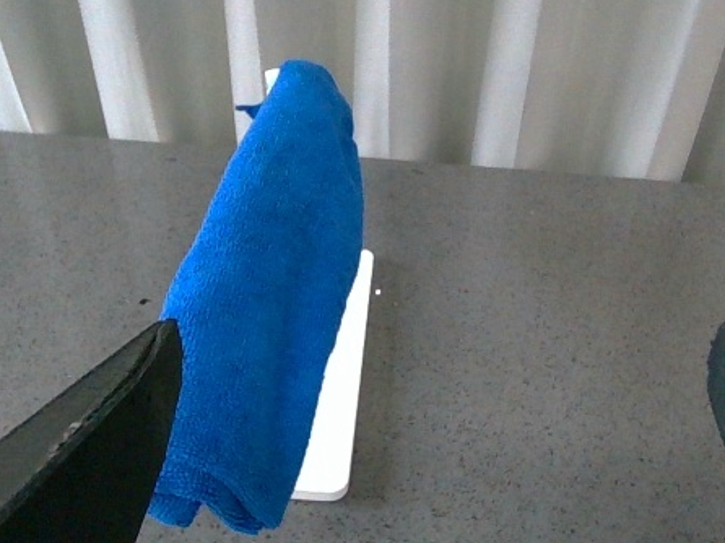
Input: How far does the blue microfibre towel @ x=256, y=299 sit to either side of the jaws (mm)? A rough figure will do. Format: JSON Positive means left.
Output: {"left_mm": 58}
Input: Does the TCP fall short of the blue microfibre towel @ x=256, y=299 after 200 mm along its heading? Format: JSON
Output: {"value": false}
